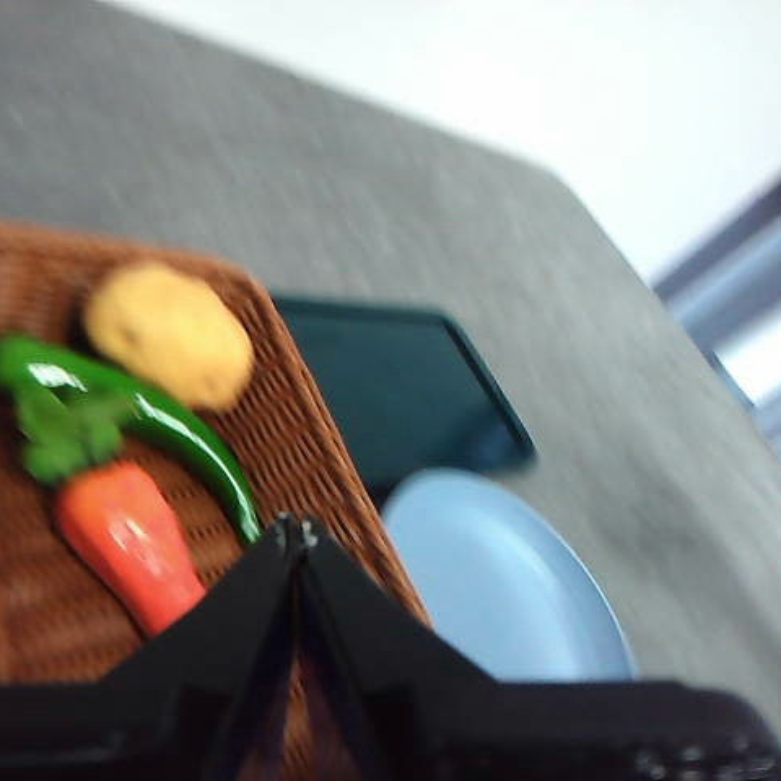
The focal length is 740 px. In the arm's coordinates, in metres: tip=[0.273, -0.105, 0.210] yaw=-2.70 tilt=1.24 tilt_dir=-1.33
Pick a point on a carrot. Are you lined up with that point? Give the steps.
Carrot: at (129, 542)
Where the gripper would land if lowered straight down: below the image
Gap right in the image: about 0.010 m
Gap up in the image: about 0.096 m
Image right, in the arm's axes = (cos(yaw), sin(yaw)) = (cos(-2.70), sin(-2.70)) = (-0.904, -0.427)
Image up, in the arm's axes = (-sin(yaw), cos(yaw)) = (0.427, -0.904)
Move = gap right * image right + gap up * image up = 0.010 * (-0.904, -0.427) + 0.096 * (0.427, -0.904) = (0.032, -0.091) m
Target = tip + move = (0.273, -0.105) + (0.032, -0.091) = (0.305, -0.196) m
Length of the move = sqrt(0.032^2 + (-0.091)^2) = 0.096 m
Lined up (within 0.02 m)? 0.096 >= 0.02, so no
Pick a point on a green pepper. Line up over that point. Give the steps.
Green pepper: at (161, 420)
Where the gripper would land if lowered straight down: below the image
Gap right in the image: about 0.013 m
Gap up in the image: about 0.168 m
Image right, in the arm's axes = (cos(yaw), sin(yaw)) = (cos(-2.70), sin(-2.70)) = (-0.904, -0.427)
Image up, in the arm's axes = (-sin(yaw), cos(yaw)) = (0.427, -0.904)
Move = gap right * image right + gap up * image up = 0.013 * (-0.904, -0.427) + 0.168 * (0.427, -0.904) = (0.060, -0.157) m
Target = tip + move = (0.273, -0.105) + (0.060, -0.157) = (0.333, -0.262) m
Length of the move = sqrt(0.060^2 + (-0.157)^2) = 0.168 m
Lined up already (within 0.02 m)? 0.168 >= 0.02, so no
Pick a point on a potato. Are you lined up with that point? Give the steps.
Potato: at (170, 334)
Where the gripper would land if lowered straight down: below the image
Gap right in the image: about 0.001 m
Gap up in the image: about 0.194 m
Image right, in the arm's axes = (cos(yaw), sin(yaw)) = (cos(-2.70), sin(-2.70)) = (-0.904, -0.427)
Image up, in the arm's axes = (-sin(yaw), cos(yaw)) = (0.427, -0.904)
Move = gap right * image right + gap up * image up = 0.001 * (-0.904, -0.427) + 0.194 * (0.427, -0.904) = (0.082, -0.176) m
Target = tip + move = (0.273, -0.105) + (0.082, -0.176) = (0.355, -0.281) m
Length of the move = sqrt(0.082^2 + (-0.176)^2) = 0.194 m
Lined up (within 0.02 m)? 0.194 >= 0.02, so no
